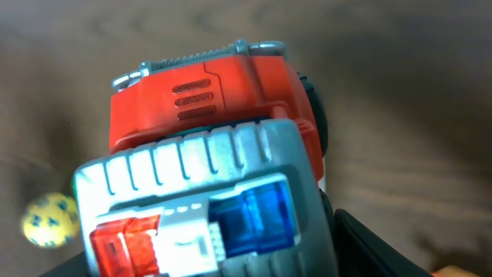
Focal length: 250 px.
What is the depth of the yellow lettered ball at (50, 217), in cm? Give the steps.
Physical size ~ 6.7 cm
Edges: (50, 193), (50, 247)
Size in the image = 247 - 193 = 54 px
Distance = focal length * physical size / size in the image = 250 * 6.7 / 54 = 31.0 cm
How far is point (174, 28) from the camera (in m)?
0.377
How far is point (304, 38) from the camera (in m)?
0.324
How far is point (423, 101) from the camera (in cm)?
27.7
